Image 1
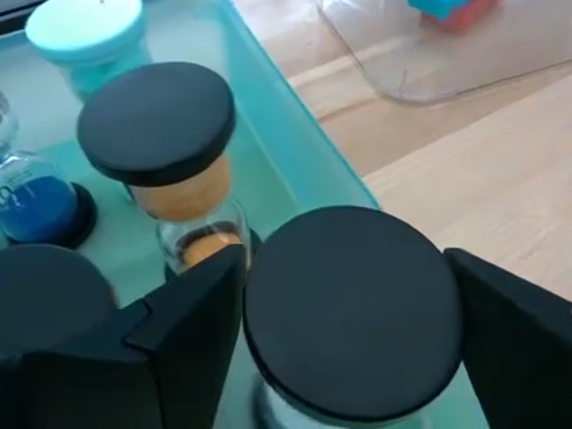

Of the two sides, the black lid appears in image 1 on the left.
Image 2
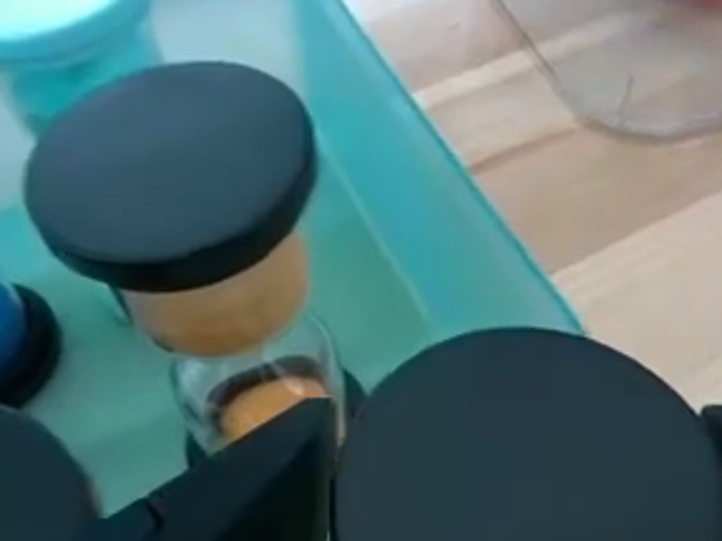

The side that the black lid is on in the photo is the left.
